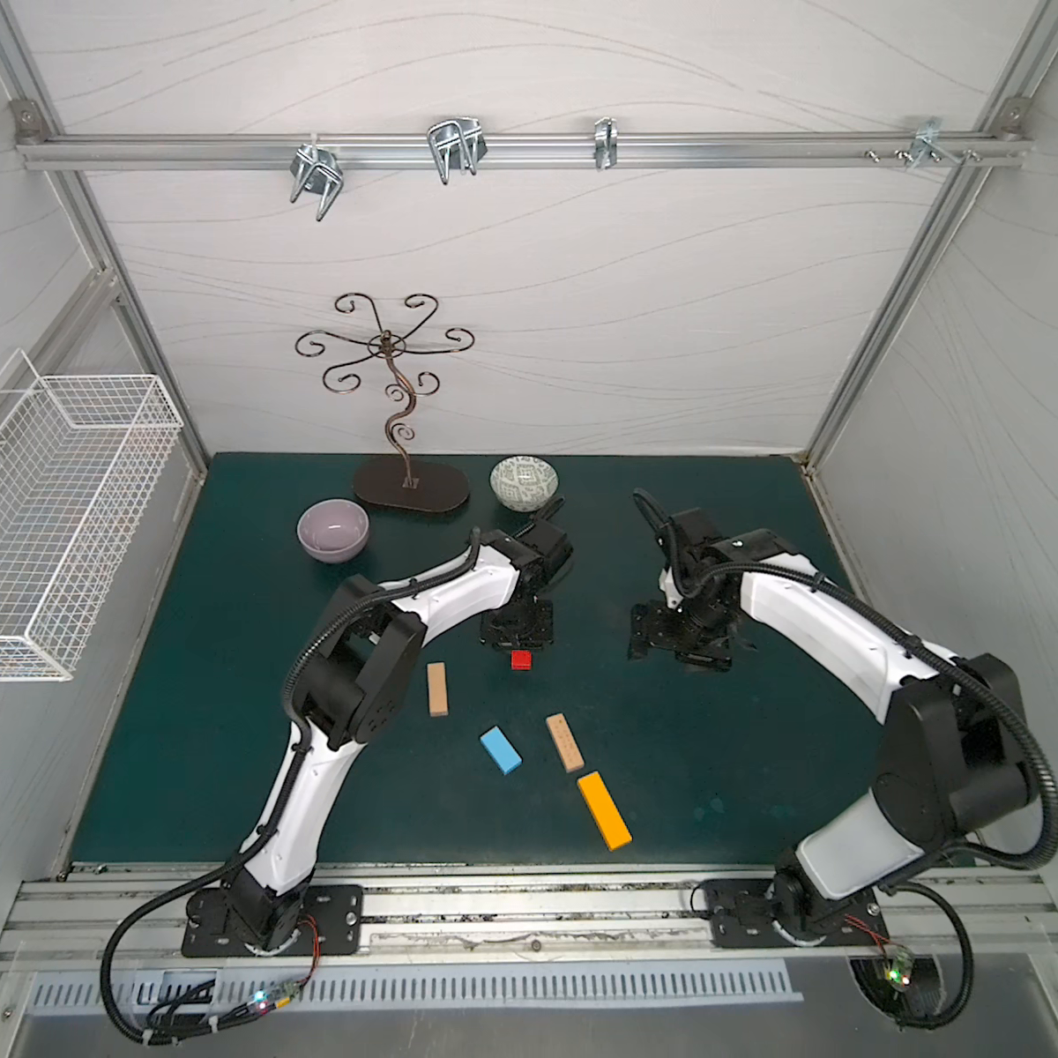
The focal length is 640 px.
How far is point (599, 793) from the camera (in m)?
0.839
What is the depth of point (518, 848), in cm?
80.5
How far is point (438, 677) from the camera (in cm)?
94.1
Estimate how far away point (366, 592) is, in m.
0.585
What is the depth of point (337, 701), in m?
0.570
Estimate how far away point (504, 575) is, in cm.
70.1
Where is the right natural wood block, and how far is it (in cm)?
(571, 759), 86.4 cm
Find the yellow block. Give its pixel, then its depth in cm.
(614, 833), 80.8 cm
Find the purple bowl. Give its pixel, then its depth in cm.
(333, 529), 109.1 cm
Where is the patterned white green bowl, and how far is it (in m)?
(522, 483), 1.189 m
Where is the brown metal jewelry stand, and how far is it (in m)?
(435, 487), 1.179 m
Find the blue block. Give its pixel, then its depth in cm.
(502, 752), 87.2 cm
